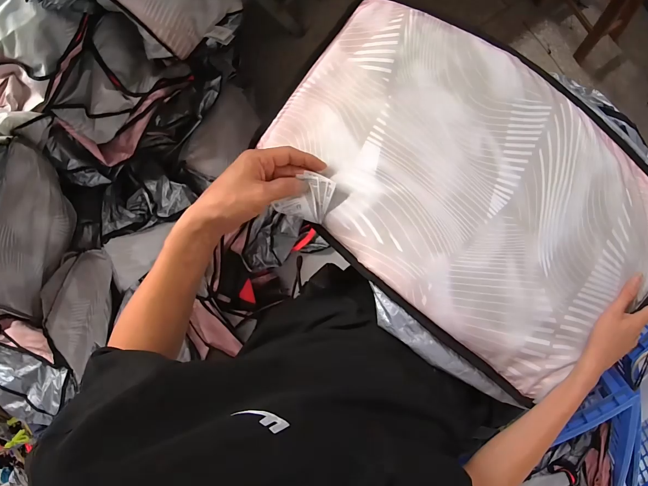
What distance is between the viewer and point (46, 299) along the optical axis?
0.577 metres

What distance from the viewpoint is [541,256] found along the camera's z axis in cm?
34.8

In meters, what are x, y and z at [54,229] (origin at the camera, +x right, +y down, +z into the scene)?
(-0.635, -0.022, 0.611)

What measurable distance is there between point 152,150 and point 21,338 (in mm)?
649

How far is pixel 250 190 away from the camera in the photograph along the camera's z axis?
34.3 centimetres

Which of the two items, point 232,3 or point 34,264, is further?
point 232,3

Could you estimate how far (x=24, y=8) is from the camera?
0.357 meters

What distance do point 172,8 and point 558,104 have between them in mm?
720

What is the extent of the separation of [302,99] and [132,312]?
34.2 centimetres

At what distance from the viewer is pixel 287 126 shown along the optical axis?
1.398ft

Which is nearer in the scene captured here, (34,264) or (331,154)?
(331,154)

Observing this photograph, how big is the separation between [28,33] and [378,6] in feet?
2.244

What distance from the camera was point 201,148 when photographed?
0.861 m

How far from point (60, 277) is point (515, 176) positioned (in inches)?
35.82

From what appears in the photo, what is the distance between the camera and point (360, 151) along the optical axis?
38.7cm

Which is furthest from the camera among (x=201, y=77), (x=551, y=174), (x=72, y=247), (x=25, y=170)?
(x=201, y=77)

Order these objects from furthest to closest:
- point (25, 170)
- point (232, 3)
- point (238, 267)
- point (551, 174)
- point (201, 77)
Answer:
point (238, 267) > point (201, 77) > point (232, 3) > point (25, 170) > point (551, 174)

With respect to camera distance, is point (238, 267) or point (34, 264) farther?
point (238, 267)

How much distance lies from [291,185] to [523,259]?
29.2cm

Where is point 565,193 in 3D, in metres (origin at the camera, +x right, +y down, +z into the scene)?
(0.300, -0.053, 0.331)

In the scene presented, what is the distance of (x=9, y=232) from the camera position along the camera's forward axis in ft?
1.468

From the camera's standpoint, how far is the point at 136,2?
0.466m

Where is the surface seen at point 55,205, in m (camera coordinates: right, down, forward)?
(-0.618, -0.077, 0.592)
